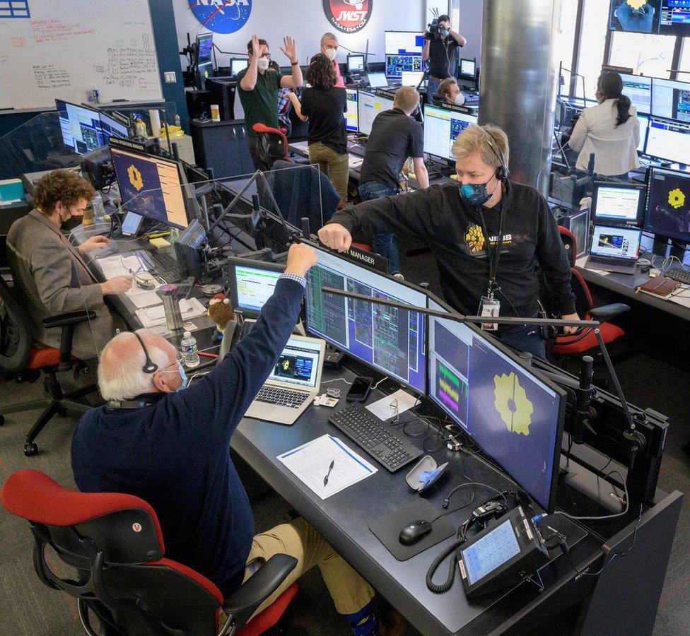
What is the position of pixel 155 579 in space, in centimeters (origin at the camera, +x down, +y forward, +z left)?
(62, 153, 45)

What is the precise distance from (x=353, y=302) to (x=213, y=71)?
22.5 ft

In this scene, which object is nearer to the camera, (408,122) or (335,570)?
(335,570)

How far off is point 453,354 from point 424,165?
133 inches

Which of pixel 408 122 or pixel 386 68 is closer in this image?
pixel 408 122

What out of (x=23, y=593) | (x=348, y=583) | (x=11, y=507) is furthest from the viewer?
(x=23, y=593)

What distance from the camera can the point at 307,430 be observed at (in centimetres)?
227

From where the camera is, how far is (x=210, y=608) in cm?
163

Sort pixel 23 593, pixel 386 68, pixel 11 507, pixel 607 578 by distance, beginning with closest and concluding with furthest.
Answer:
pixel 11 507, pixel 607 578, pixel 23 593, pixel 386 68

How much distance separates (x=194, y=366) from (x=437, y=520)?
1.29 metres

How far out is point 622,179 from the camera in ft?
16.3

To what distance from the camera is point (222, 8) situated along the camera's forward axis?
8852mm

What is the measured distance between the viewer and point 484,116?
13.1 ft

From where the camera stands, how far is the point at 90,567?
153 centimetres

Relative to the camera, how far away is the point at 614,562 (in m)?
1.73

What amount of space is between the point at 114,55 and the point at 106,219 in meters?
3.34

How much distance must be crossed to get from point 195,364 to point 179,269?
0.92m

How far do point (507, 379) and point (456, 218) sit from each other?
1049 mm

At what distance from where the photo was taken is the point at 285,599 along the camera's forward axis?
1.93 meters

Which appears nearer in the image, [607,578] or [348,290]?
[607,578]

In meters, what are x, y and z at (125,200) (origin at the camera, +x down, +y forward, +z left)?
(-0.77, 4.23, 1.44)

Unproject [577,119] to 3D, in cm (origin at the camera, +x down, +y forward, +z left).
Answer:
(-171, 553, -200)

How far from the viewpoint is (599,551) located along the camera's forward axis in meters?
1.70
